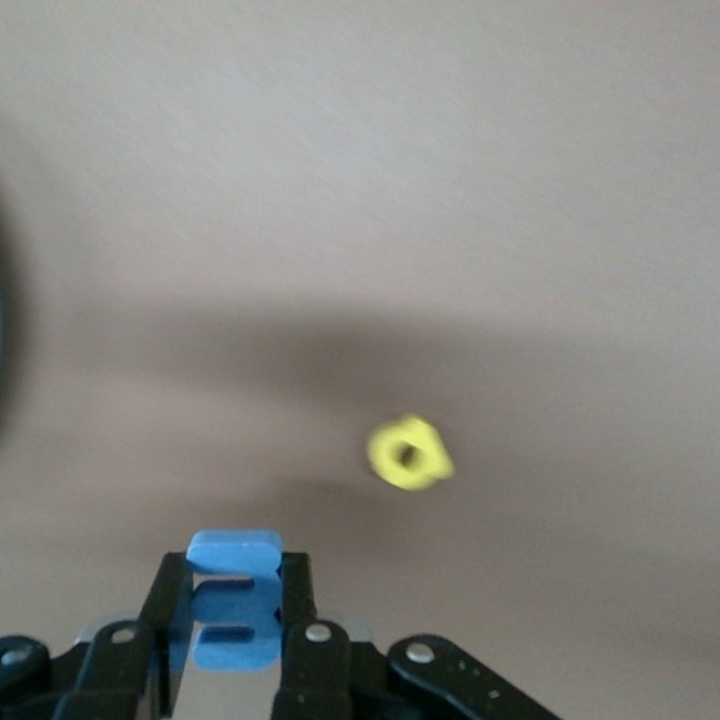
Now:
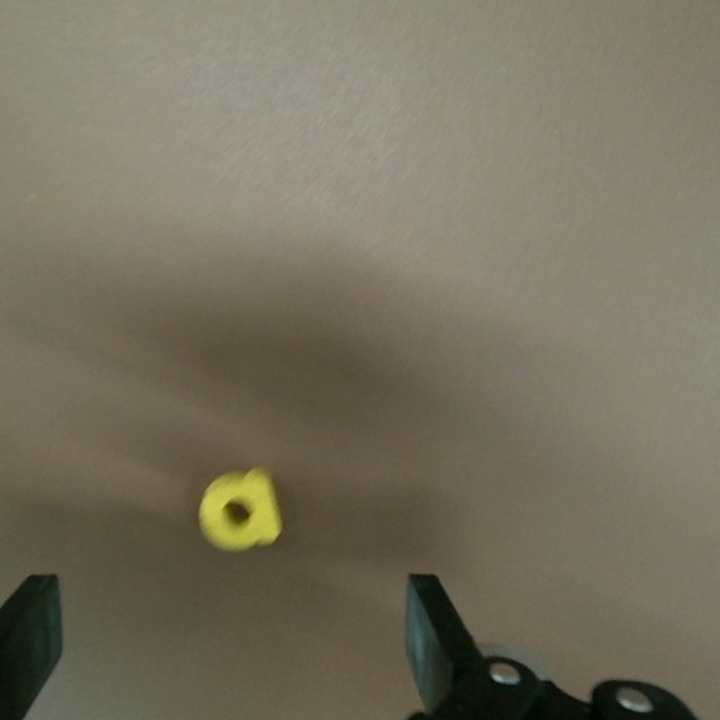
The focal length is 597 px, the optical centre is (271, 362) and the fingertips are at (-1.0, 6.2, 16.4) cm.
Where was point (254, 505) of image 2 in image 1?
[417, 444]
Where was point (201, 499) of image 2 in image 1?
[369, 452]
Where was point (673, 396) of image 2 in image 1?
out of view
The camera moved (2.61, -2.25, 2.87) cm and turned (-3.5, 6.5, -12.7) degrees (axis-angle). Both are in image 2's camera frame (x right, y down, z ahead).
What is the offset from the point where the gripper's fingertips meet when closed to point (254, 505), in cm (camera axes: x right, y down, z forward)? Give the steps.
Match in image 1: (417, 444)
Lens distortion: small
With the camera's turn undone = (417, 444) rotated by (3.5, -6.5, 12.7) degrees = (330, 428)
Disparity in y = 428 - 505 = -77 px
Pixels from centre = 428 - 362 = 66 px
Depth = (focal length * move down - pixels from centre * move ahead) / disparity = (597 * (-2.25) - 66 * 2.87) / (-77) = (-1343.25 - 189.42) / (-77) = -1532.67 / (-77) = 19.9 cm
Right of the camera = (x - centre x) * depth / focal length = (254 - 271) * 19.9 / 597 = -0.6 cm
Down from the camera = (y - centre y) * depth / focal length = (505 - 362) * 19.9 / 597 = 4.8 cm
From the fingertips = (right, down, depth) - fingertips = (-0.6, 4.8, 19.9) - (-1.0, 6.2, 16.4) = (0.4, -1.4, 3.5) cm
Would the fingertips close on that exact spot? no
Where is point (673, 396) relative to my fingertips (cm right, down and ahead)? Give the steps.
Match in image 1: out of view, so can't triangulate
Depth by eye ~ 19.4 cm
Right of the camera = (x - centre x) * depth / focal length = (673 - 271) * 19.4 / 597 = 13.1 cm
Down from the camera = (y - centre y) * depth / focal length = (396 - 362) * 19.4 / 597 = 1.1 cm
From the fingertips = (right, down, depth) - fingertips = (13.1, 1.1, 19.4) - (-1.0, 6.2, 16.4) = (14.1, -5.1, 3.0) cm
Would the fingertips close on that exact spot? no
